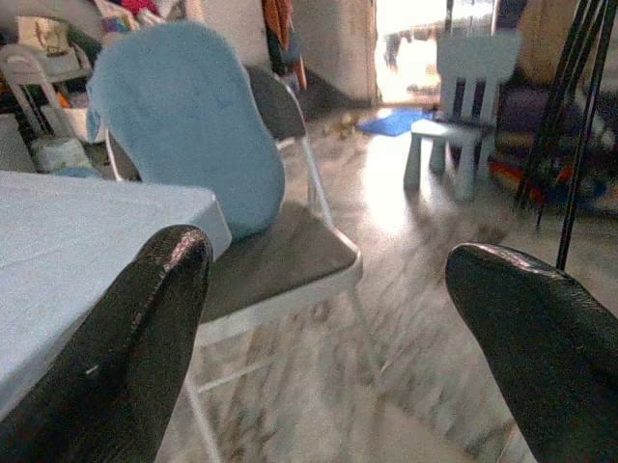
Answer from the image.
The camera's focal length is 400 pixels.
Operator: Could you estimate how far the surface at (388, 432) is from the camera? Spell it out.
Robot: Eighty-seven centimetres.
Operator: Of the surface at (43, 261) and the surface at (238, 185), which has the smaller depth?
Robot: The surface at (43, 261).
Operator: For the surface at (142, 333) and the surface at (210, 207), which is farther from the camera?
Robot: The surface at (210, 207).
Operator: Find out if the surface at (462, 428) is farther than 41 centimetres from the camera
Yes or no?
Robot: Yes.
